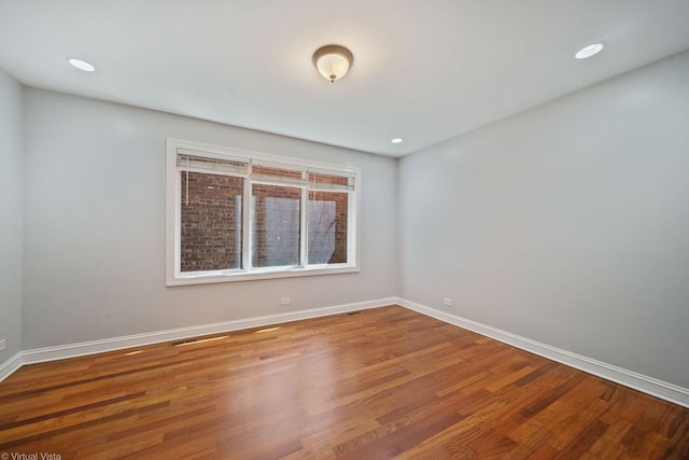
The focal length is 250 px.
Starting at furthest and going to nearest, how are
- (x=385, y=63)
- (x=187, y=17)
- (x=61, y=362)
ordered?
(x=61, y=362)
(x=385, y=63)
(x=187, y=17)

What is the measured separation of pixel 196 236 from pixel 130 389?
1676 mm

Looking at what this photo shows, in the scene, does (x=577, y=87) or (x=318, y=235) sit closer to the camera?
(x=577, y=87)

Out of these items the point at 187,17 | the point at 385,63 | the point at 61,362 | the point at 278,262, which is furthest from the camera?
the point at 278,262

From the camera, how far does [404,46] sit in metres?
1.88

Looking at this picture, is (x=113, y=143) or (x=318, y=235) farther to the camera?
(x=318, y=235)

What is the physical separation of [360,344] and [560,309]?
2078mm

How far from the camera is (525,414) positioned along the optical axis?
5.87 feet

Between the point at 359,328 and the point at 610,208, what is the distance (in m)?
2.86

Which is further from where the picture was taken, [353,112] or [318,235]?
[318,235]

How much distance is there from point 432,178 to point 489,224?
1.17m

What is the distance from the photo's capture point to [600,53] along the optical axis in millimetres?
1936

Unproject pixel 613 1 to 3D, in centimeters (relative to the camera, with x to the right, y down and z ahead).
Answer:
(160, -136, 151)

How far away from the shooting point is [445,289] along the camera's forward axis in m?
3.73

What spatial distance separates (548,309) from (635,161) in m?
1.53

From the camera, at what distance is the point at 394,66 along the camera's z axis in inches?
82.5

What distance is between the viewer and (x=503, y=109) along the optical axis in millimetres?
2818

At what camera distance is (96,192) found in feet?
8.67

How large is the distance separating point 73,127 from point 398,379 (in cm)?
398

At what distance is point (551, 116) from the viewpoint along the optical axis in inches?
103

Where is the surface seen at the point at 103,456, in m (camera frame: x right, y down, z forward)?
(-1.35, 1.27, 1.42)

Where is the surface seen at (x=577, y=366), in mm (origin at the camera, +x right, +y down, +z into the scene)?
(2213, 1298, 2406)

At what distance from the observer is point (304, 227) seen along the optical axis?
3916 millimetres
